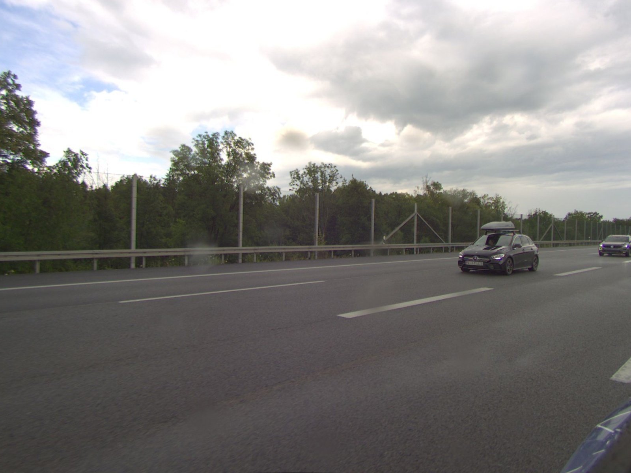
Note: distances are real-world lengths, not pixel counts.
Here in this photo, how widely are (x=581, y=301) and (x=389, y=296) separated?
13.5 feet

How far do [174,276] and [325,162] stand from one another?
69101mm

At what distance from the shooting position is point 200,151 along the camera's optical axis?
1723 inches

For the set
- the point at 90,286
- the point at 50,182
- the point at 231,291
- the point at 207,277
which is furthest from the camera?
the point at 50,182

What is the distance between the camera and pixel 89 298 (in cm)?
829

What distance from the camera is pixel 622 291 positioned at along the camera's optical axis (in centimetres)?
1053

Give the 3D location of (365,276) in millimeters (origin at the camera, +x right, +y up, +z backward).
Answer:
(1669, -1281, -13230)

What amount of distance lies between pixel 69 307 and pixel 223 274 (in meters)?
6.31

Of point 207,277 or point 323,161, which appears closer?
point 207,277

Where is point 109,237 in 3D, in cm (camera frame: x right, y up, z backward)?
(-2141, -11, -3952)

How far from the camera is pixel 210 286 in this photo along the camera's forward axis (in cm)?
1033

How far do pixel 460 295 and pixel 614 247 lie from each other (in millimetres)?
27317

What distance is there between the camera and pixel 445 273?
14.6 metres

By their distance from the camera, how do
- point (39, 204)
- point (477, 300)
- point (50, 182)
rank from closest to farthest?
1. point (477, 300)
2. point (50, 182)
3. point (39, 204)

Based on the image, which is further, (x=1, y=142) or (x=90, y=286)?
(x=1, y=142)

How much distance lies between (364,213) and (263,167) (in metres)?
21.8

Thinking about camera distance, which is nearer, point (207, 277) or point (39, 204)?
point (207, 277)

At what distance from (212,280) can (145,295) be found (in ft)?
10.2

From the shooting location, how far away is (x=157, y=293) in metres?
9.14

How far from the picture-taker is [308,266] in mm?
17469

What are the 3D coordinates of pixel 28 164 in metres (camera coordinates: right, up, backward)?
(-26.66, 6.38, -34.88)

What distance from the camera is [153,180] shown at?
5533 centimetres

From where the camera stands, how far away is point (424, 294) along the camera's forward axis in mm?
9593
